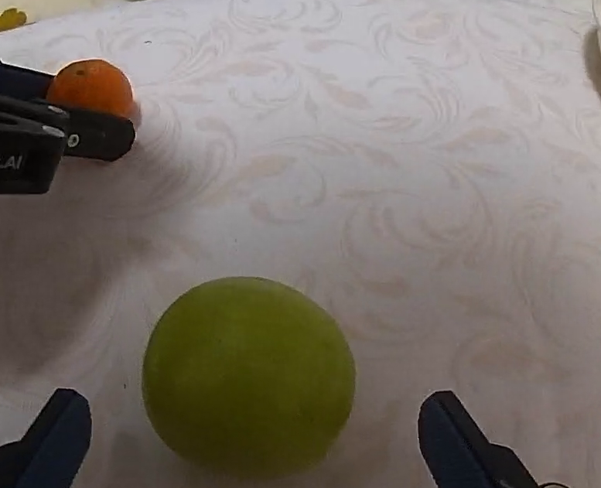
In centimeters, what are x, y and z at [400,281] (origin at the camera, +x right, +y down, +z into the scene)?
(3.4, 1.3, 15.8)

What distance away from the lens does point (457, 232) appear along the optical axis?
0.17 metres

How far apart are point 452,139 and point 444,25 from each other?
94mm

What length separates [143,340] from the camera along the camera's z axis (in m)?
0.15

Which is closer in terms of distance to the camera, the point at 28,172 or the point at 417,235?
the point at 28,172

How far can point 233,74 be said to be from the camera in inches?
8.40

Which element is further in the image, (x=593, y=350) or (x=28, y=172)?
(x=593, y=350)

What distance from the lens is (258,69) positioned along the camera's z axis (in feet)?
0.71

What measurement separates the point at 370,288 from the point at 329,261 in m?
0.02

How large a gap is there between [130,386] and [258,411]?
0.07 metres

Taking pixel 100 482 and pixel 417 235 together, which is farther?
pixel 417 235

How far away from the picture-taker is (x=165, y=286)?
0.16m

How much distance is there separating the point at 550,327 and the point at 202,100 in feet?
0.56

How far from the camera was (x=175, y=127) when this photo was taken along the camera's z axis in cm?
19.5

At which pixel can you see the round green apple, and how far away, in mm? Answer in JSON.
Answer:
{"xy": [249, 377], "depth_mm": 93}

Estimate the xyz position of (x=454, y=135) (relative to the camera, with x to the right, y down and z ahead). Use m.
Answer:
(0.067, -0.047, 0.195)

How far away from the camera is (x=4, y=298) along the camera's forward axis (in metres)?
0.15

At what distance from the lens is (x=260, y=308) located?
102 mm
